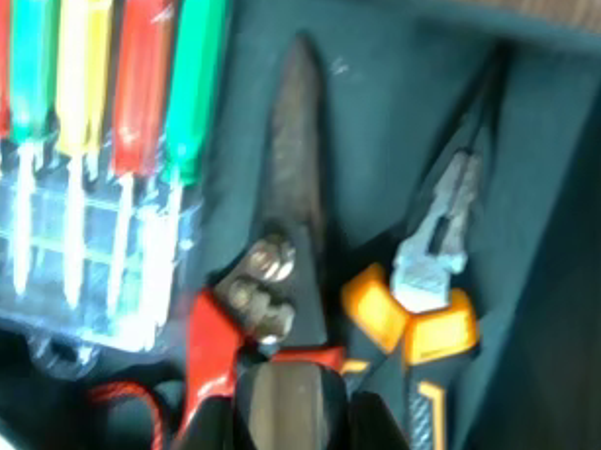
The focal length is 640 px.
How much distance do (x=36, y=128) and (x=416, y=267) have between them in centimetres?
11.0

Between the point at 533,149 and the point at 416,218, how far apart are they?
0.036 meters

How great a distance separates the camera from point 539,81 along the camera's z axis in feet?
0.524

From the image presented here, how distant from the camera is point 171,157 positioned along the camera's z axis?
172mm

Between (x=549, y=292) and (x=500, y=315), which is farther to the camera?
(x=500, y=315)

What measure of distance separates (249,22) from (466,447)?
13.9cm

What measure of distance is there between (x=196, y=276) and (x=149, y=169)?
0.122 feet

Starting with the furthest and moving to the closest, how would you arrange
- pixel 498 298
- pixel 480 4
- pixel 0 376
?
pixel 0 376 > pixel 498 298 > pixel 480 4

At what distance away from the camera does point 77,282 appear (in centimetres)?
19.9

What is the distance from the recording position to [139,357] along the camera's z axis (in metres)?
0.206

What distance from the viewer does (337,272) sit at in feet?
0.595

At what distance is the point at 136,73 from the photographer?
16.5 cm

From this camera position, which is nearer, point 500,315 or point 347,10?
point 347,10

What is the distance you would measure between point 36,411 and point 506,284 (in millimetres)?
149

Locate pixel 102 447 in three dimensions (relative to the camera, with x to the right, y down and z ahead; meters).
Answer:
(-0.068, 0.076, 0.220)

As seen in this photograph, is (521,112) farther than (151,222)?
No

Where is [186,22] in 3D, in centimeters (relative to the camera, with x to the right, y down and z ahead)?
(-2.8, -5.1, 15.7)

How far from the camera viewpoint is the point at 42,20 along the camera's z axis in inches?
6.31

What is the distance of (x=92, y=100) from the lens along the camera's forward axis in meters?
0.171

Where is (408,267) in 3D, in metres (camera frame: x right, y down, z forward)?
(0.027, 0.011, 0.163)

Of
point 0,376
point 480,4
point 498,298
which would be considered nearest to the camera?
point 480,4

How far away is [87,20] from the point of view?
6.26 inches

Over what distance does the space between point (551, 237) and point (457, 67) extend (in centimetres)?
5.1
